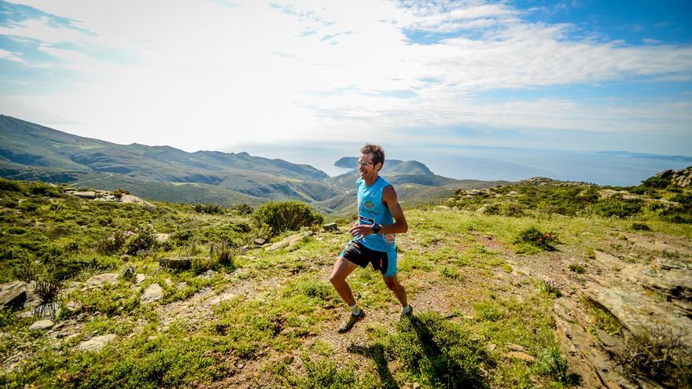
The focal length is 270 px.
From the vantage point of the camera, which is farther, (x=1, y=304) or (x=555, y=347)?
(x=1, y=304)

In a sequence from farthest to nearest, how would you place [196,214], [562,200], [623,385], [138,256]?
[196,214]
[562,200]
[138,256]
[623,385]

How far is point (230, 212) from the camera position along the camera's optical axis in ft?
127

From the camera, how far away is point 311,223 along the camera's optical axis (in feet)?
61.7

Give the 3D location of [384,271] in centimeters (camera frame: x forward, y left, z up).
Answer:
(532, -77, -153)

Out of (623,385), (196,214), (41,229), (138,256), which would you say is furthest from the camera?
(196,214)

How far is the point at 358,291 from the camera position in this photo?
24.4ft

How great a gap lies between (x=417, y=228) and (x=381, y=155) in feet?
32.9

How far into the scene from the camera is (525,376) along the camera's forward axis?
14.8 ft

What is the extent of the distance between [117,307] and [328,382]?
588 centimetres

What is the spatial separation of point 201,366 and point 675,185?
4072cm

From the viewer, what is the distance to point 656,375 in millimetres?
3861

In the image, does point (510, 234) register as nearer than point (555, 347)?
No

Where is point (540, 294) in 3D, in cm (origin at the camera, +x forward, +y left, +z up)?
(722, -525, -270)

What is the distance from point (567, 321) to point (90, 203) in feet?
115

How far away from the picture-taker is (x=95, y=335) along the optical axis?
19.0ft

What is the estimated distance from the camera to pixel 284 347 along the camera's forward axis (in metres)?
5.40

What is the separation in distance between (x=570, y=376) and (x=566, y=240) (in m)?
10.1

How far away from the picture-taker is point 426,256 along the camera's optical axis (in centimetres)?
996

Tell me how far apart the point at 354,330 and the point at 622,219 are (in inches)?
796

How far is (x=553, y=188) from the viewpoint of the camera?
124 feet

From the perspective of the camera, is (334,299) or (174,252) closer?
(334,299)

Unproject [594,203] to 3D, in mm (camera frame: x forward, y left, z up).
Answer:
(21844, -20332, -771)
